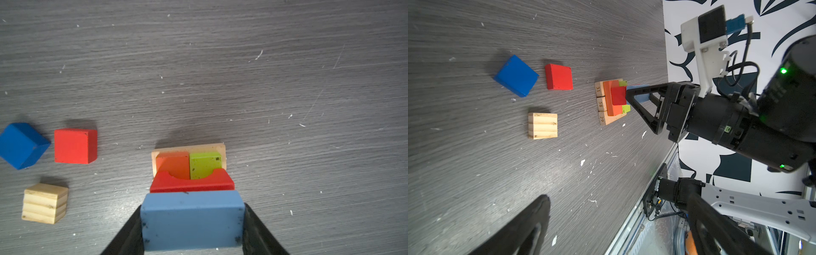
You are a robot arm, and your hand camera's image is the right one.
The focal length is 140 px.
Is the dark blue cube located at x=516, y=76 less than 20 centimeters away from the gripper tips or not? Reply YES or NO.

YES

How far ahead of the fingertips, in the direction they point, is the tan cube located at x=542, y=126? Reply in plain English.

Counting only the direction the gripper points, the tan cube located at x=542, y=126 is ahead of the jaw tips by 9.1 centimeters.

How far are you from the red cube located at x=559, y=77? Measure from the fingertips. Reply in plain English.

The separation between the fingertips and the red cube located at x=559, y=77 measures 16.0 centimeters.

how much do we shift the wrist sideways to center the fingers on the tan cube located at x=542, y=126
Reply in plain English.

I need to move sideways to line up with the tan cube located at x=542, y=126, and the move is 8.8 centimeters left.

